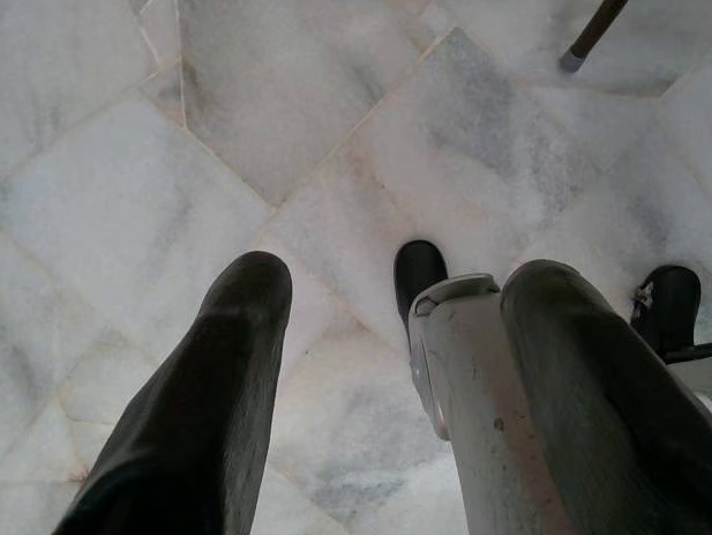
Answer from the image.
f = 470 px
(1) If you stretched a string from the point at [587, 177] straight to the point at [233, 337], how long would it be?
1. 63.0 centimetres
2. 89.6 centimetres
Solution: 1.
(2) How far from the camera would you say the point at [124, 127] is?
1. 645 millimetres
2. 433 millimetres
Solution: 1.
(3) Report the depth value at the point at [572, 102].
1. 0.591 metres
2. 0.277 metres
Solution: 1.
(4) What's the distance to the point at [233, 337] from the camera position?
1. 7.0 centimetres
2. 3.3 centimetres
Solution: 1.
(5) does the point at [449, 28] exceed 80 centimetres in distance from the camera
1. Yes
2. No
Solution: 2.
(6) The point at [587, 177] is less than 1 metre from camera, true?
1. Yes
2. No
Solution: 1.
